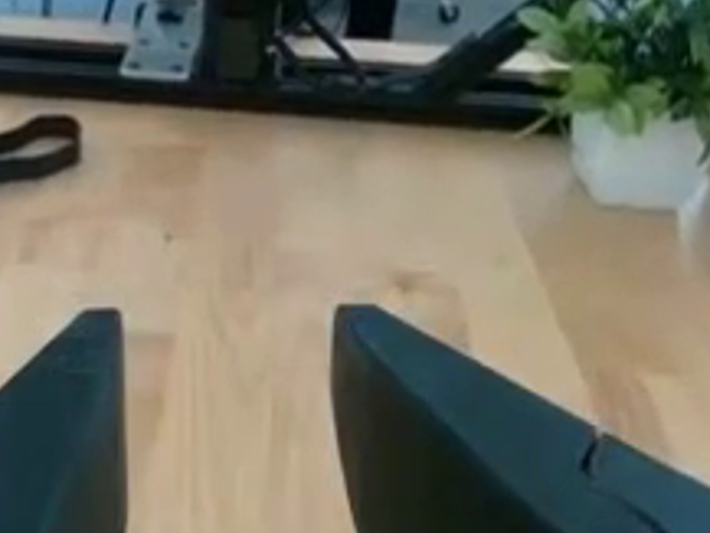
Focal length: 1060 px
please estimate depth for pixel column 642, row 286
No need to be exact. 60 centimetres
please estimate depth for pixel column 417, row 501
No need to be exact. 9 centimetres
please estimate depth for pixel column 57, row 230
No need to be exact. 57 centimetres
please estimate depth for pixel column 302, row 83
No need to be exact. 76 centimetres
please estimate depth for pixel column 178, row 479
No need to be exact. 42 centimetres
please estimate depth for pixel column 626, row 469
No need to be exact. 8 centimetres
